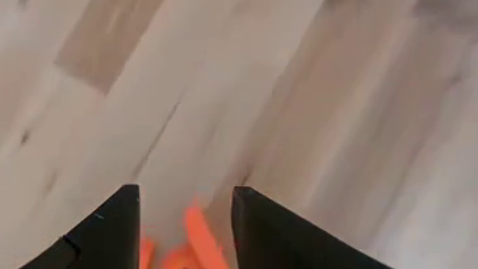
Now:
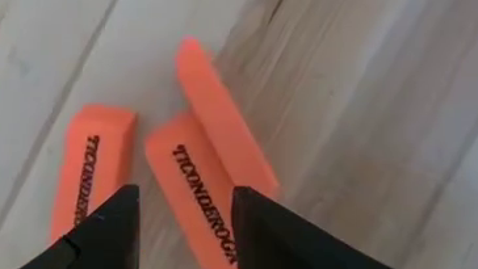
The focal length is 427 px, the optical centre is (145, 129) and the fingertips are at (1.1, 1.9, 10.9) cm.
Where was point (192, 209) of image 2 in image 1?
out of view
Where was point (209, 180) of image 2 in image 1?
out of view
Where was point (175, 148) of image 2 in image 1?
out of view
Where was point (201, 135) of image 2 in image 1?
[196, 263]
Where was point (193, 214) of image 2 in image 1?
out of view
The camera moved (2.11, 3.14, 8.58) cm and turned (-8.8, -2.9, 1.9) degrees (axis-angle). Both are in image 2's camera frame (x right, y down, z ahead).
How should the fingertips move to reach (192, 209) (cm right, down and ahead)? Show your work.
In image 1: out of view, so can't triangulate
Depth by eye ≈ 13.4 cm
Right of the camera = (x - centre x) * depth / focal length = (192 - 145) * 13.4 / 427 = 1.5 cm
Down from the camera = (y - centre y) * depth / focal length = (209 - 129) * 13.4 / 427 = 2.5 cm
From the fingertips = (right, down, depth) - fingertips = (1.5, 2.5, 13.4) - (1.1, 1.9, 10.9) = (0.4, 0.6, 2.5) cm
If I closed now, would that point be between the fingertips? no
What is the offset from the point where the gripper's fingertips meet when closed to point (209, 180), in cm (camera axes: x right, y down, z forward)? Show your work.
In image 1: out of view, so can't triangulate
Depth by eye ≈ 13.4 cm
Right of the camera = (x - centre x) * depth / focal length = (209 - 145) * 13.4 / 427 = 2.0 cm
Down from the camera = (y - centre y) * depth / focal length = (180 - 129) * 13.4 / 427 = 1.6 cm
From the fingertips = (right, down, depth) - fingertips = (2.0, 1.6, 13.4) - (1.1, 1.9, 10.9) = (0.9, -0.3, 2.5) cm
If I closed now, would that point be between the fingertips? no
